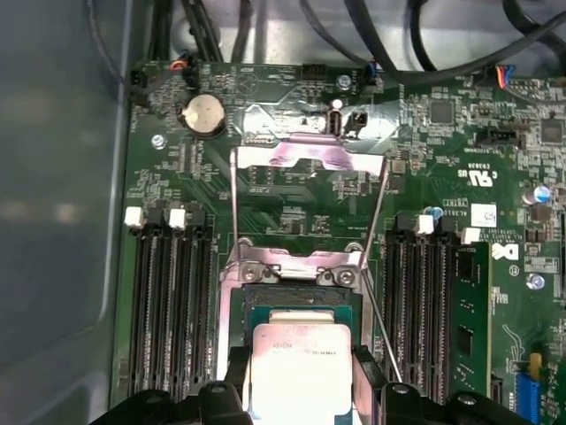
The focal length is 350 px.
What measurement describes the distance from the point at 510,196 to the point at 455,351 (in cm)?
8.4

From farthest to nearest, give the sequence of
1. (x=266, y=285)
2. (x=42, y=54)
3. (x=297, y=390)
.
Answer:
(x=266, y=285)
(x=297, y=390)
(x=42, y=54)

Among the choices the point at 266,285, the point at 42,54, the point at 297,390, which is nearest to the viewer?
the point at 42,54

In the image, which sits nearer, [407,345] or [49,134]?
[49,134]

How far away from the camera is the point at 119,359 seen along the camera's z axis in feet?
0.564

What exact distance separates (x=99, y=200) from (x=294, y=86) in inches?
4.38

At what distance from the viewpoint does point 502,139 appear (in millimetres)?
173

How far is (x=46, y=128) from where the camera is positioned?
0.404 feet

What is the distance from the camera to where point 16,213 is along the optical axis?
0.363 feet

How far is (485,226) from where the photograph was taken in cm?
17.8

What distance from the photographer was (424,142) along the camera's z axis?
0.181 metres

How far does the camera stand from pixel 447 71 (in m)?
0.174

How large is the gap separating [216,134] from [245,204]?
0.039m

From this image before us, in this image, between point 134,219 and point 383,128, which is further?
point 383,128

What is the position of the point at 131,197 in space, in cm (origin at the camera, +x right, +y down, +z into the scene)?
(-7.7, -0.9, 17.9)

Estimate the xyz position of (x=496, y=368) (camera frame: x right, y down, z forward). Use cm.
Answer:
(10.8, 7.6, 17.4)

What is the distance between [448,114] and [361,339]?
124 millimetres

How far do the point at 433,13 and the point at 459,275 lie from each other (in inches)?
5.84

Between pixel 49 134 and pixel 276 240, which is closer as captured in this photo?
pixel 49 134

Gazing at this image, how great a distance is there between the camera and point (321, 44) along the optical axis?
199 millimetres

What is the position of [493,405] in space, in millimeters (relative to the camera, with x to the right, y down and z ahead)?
(60, 53, 98)

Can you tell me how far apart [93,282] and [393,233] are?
0.141 metres

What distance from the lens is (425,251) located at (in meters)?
0.172
